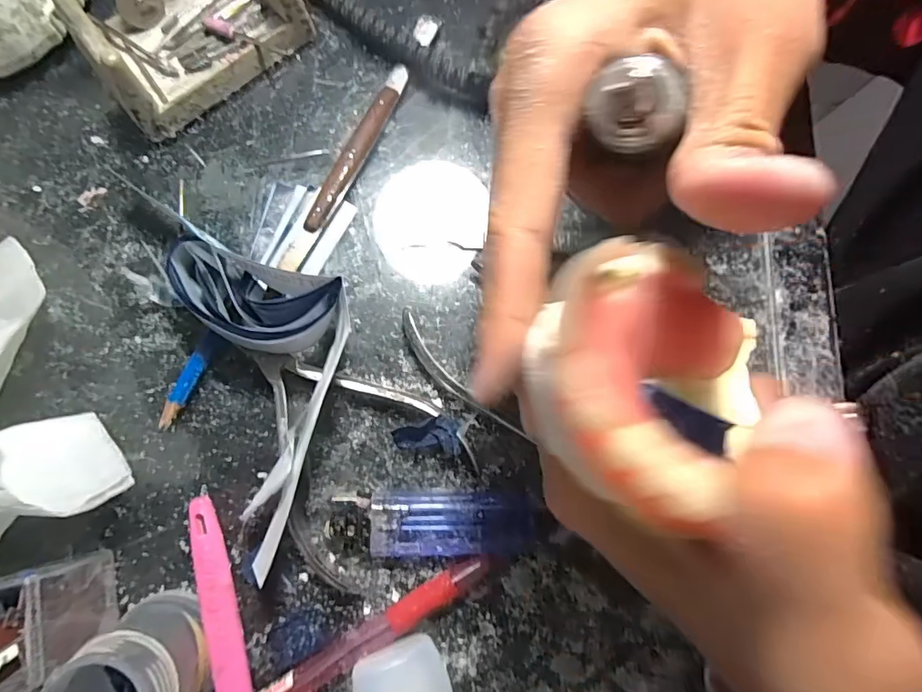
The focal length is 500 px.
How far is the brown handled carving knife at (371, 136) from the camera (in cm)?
24.7
